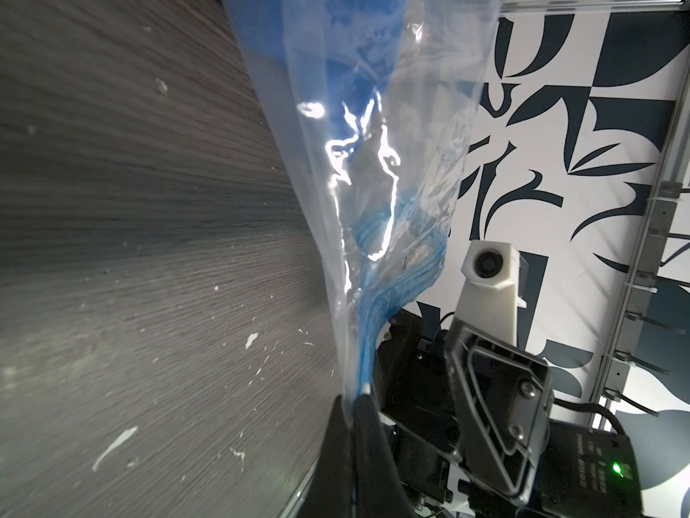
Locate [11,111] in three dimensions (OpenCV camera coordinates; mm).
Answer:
(-81, -33, 70)

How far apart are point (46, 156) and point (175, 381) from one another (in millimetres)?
96

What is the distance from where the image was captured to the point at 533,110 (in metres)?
0.597

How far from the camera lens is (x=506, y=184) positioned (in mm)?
627

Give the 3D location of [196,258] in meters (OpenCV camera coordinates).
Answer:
(-0.066, 0.000, 0.130)

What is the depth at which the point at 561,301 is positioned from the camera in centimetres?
60.5

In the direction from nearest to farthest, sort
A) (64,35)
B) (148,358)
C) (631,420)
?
1. (64,35)
2. (148,358)
3. (631,420)

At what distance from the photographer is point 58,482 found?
99 millimetres

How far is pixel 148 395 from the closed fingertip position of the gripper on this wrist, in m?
0.087

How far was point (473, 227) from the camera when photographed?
659mm

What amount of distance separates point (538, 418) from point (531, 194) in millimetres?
590

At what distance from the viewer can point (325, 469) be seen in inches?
2.65

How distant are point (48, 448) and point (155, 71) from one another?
0.388ft

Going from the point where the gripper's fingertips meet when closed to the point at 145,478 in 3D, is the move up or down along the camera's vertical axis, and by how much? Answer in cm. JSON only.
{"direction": "down", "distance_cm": 4.2}

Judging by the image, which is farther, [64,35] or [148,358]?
[148,358]

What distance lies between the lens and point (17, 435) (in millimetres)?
86

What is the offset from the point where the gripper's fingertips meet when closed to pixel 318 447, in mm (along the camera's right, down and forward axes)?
(-33, 167, 263)

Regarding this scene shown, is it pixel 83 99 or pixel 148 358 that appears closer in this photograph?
pixel 83 99

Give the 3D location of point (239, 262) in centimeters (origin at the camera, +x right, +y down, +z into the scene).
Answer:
(-5.6, 0.1, 15.6)

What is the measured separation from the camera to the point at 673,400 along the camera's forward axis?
0.547 m

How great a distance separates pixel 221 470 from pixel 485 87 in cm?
75.7

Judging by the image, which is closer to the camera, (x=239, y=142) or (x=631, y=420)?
(x=239, y=142)

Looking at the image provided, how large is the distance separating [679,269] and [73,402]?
0.831 metres

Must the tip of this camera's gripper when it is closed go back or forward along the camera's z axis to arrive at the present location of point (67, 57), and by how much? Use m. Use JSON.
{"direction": "back", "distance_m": 0.020}

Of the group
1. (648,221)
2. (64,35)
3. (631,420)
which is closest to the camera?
(64,35)

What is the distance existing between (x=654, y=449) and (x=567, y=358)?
8.08 inches

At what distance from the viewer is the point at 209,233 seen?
0.133 metres
